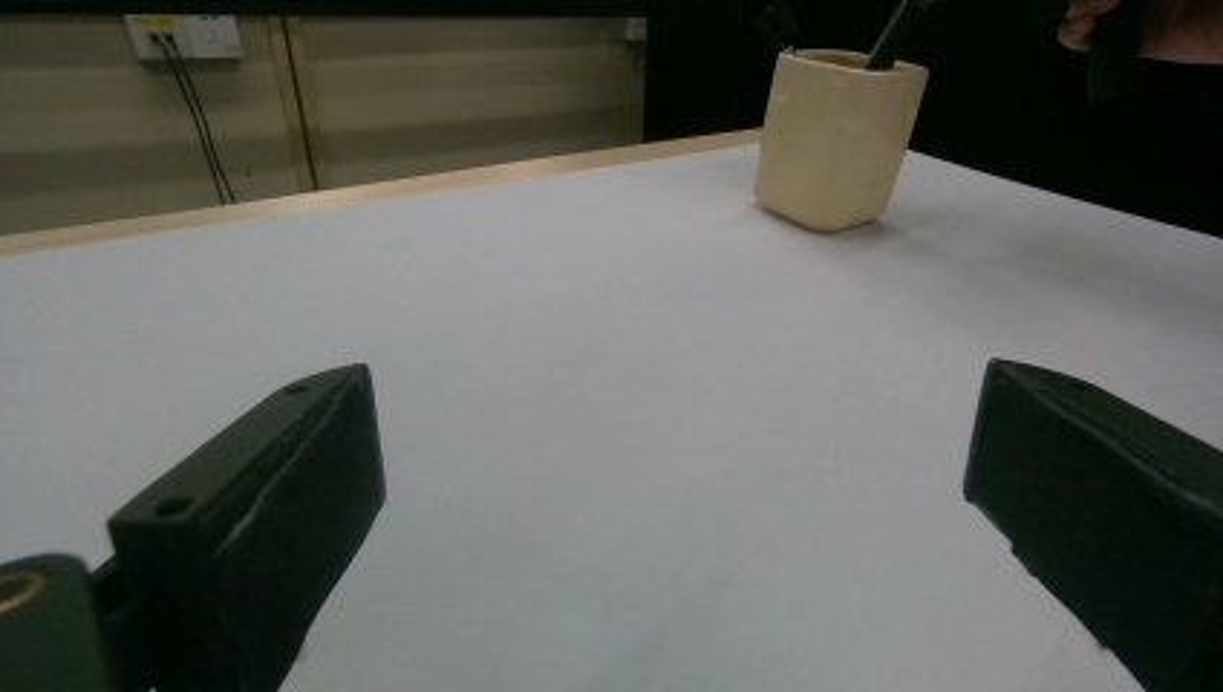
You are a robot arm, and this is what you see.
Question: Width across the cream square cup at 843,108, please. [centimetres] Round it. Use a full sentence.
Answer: The cream square cup at 843,108 has a width of 9cm.

